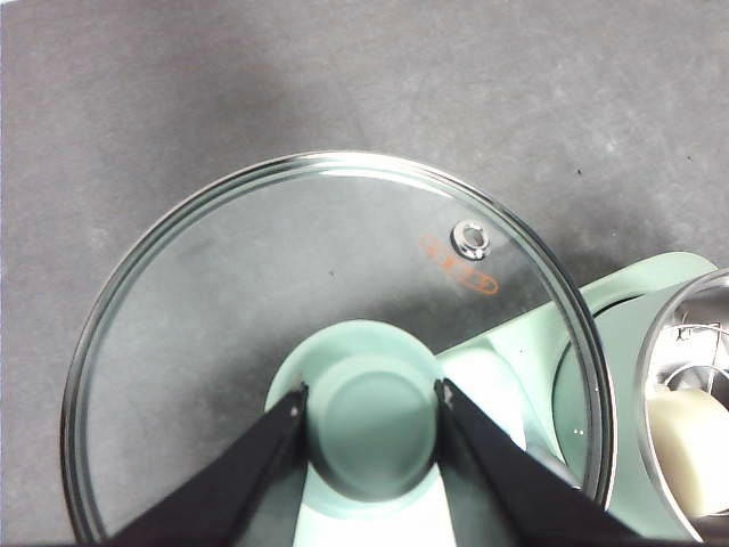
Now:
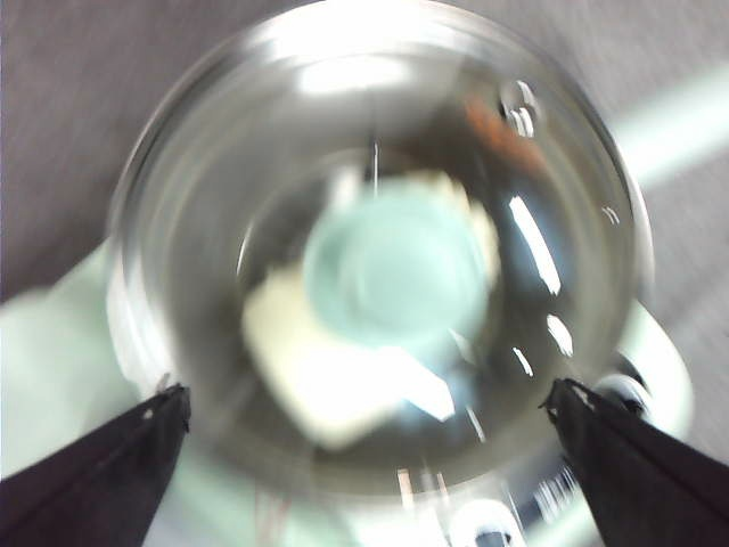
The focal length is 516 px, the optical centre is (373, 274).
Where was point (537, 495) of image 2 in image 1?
out of view
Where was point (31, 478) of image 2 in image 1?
on the gripper
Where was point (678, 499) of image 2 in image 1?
on the gripper
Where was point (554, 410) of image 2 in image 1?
on the gripper
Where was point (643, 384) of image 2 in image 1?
out of view
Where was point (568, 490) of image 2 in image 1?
out of view
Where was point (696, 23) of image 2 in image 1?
out of view
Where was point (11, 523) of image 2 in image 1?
on the gripper
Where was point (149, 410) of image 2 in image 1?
on the gripper
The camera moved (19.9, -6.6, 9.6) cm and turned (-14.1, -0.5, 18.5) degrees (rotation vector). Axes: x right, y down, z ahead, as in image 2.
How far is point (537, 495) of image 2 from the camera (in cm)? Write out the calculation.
In image 1: out of view, so can't triangulate
Depth ≈ 24.7 cm
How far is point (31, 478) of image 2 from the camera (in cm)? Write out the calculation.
In image 1: it moves with the camera, so can't triangulate
Depth ≈ 8.3 cm
